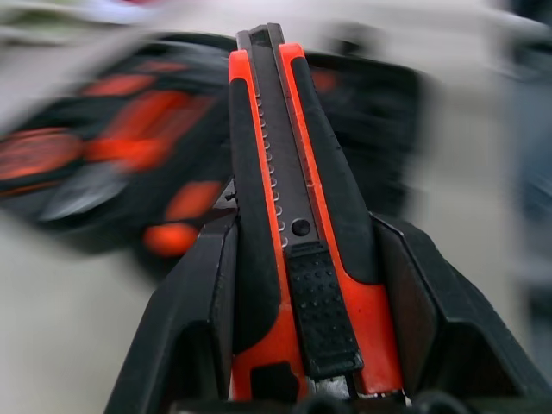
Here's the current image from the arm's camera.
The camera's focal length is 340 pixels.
[request] please estimate depth for the surface at 240,197
[reply] 101 mm.
[request] Between the knife @ 297,234 and the surface at 83,230, what's the distance?
[reply] 149 mm.
[request] does the knife @ 297,234 sit closer to the lens than the surface at 297,148 does
[reply] Yes.
[request] Looking at this photo, what's the depth of the surface at 341,362?
[reply] 70 mm.
[request] Find which of the surface at 408,113 and the surface at 335,241 lies farther from the camera.
[reply] The surface at 408,113.
[request] Q: distance between the surface at 297,148 and the surface at 335,241?
[reply] 37 mm.
